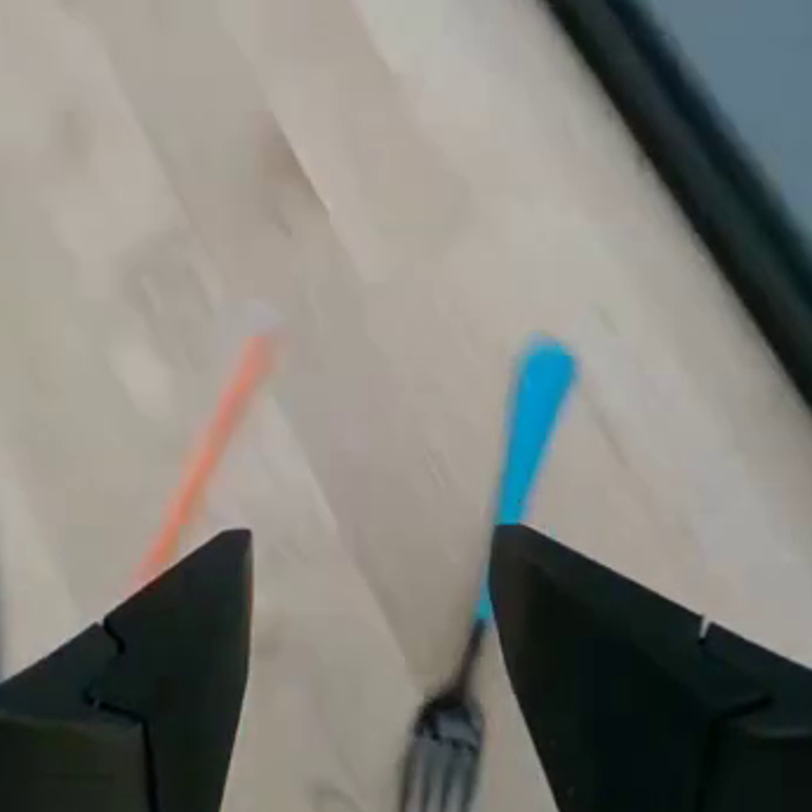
Going sideways, which direction moves the gripper away from the orange stick at (x=253, y=370): right or left? -> right
Compared with the gripper, is the long teal utensil at (x=441, y=766) farther left? Yes or no? -> no
Should the gripper go down or up in the frame to widen its gap from the long teal utensil at (x=441, y=766)? -> up
To bring the orange stick at (x=253, y=370) over to the long teal utensil at (x=441, y=766), does the robot need to move it down or up in the image? -> down
Does moving the gripper forward 8.2cm result in the fingertips stopping short of the orange stick at (x=253, y=370)? Yes or no? -> yes
